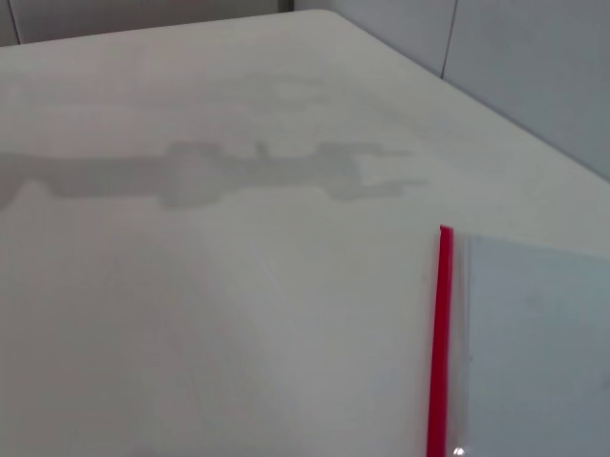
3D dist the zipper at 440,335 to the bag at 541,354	57 mm.
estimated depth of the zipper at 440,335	345 mm.
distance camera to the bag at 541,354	336 mm.
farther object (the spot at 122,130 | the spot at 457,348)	The spot at 122,130.
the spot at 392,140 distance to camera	534 mm.
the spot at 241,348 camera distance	334 mm.
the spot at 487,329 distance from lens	350 mm.
